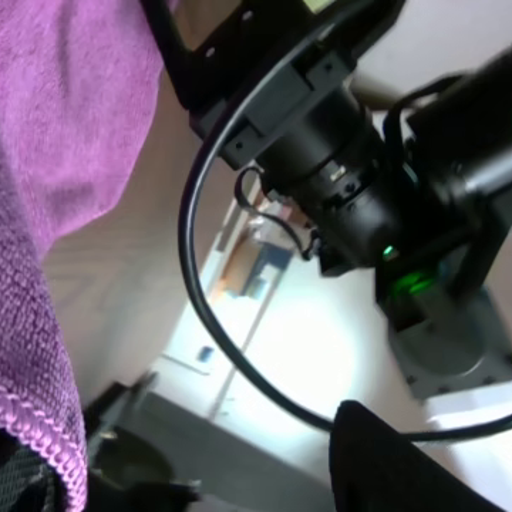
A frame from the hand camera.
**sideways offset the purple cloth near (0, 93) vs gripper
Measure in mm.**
Left: 73 millimetres.

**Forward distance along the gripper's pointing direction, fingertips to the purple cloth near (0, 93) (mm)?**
~110 millimetres.

